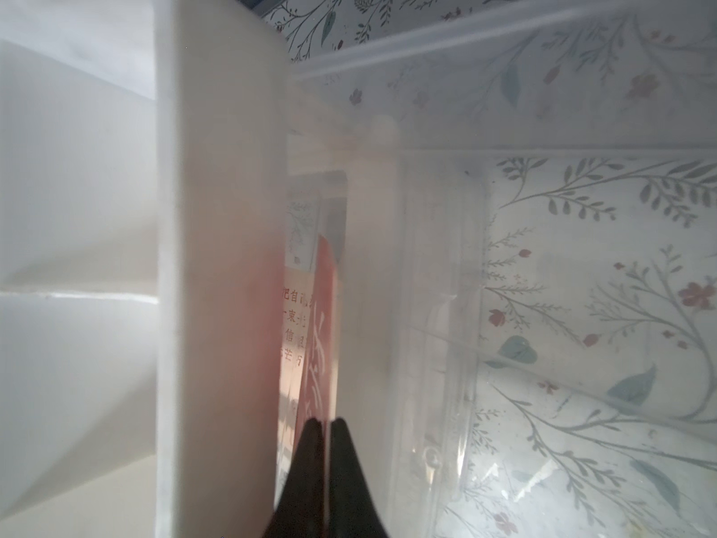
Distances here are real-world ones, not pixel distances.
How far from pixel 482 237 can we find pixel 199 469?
226 mm

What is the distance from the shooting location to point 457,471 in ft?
0.812

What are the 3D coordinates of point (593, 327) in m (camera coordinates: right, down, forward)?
(0.144, 0.034, 0.202)

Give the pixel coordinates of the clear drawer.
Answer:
[438, 302]

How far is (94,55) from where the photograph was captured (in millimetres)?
76

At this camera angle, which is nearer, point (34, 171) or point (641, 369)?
point (34, 171)

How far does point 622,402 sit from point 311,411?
19.0cm

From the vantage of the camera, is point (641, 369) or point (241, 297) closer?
point (241, 297)

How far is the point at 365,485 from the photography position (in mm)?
69

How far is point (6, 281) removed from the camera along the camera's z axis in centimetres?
7.4

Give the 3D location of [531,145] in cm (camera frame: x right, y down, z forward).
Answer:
(11.8, -8.0, 22.1)

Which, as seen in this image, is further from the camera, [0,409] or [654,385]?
[654,385]

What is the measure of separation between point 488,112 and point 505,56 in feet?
0.120

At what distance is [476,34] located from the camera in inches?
9.44

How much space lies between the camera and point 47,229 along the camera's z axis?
8.0 centimetres

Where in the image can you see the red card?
(324, 317)

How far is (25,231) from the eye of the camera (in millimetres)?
77

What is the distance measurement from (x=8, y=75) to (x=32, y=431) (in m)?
0.096

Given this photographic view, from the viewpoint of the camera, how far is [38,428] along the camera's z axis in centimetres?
8.3
